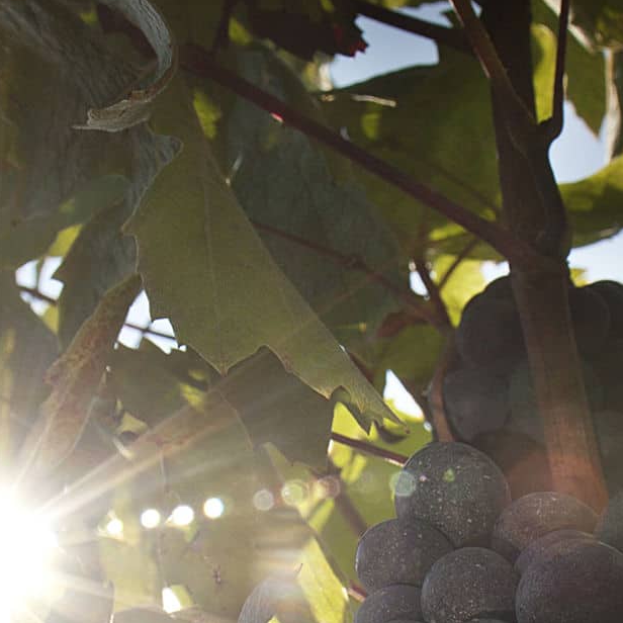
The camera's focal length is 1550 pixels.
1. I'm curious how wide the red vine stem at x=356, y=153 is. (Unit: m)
0.003
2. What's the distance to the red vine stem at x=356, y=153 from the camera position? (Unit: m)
0.232
